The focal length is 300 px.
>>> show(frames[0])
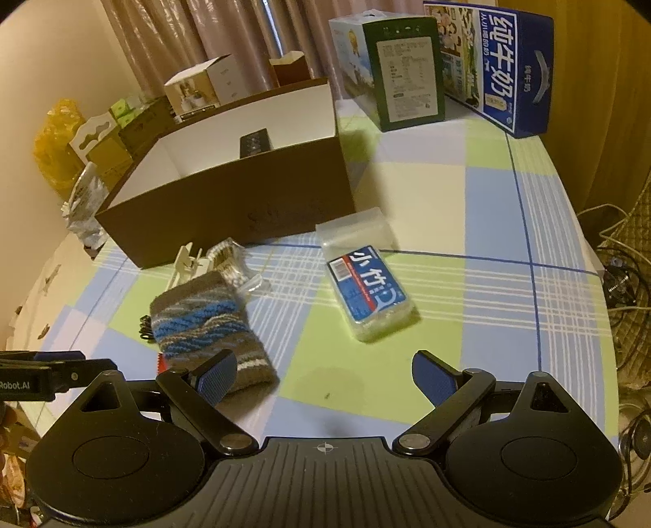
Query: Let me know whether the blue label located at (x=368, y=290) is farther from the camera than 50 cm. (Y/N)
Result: N.
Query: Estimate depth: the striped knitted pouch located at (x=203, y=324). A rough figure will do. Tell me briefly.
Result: Maybe 28 cm.
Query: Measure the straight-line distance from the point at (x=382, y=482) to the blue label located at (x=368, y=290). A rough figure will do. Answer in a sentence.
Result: It's about 22 cm.
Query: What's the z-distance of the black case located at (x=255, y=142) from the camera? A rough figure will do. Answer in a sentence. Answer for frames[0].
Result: The black case located at (x=255, y=142) sits about 39 cm away.
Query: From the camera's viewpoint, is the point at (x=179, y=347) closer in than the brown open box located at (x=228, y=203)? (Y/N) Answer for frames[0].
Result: Y.
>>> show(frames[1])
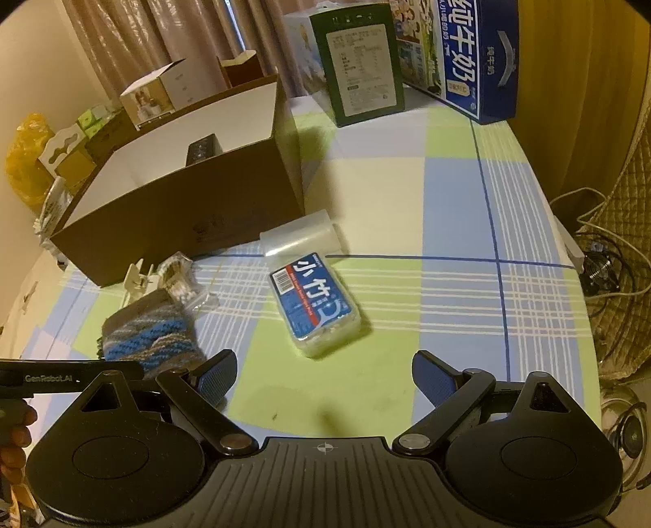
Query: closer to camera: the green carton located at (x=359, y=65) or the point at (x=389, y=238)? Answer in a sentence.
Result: That would be the point at (x=389, y=238).
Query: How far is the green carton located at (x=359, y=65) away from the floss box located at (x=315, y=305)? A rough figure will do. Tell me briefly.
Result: Close to 38 cm.
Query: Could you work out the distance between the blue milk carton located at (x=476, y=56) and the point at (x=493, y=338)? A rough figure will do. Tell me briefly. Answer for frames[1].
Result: About 39 cm, straight-line.
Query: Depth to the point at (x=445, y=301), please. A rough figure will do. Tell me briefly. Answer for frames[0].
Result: Maybe 27 cm.
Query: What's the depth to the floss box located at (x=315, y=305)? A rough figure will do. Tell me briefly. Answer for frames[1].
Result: 24 cm or so.
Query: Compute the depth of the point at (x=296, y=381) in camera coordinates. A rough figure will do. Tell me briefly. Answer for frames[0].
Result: About 26 cm.
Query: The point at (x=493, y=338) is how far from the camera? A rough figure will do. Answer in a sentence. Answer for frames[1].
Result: The depth is 22 cm.
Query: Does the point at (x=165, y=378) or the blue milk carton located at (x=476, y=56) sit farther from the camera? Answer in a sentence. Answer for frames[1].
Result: The blue milk carton located at (x=476, y=56) is more distant.
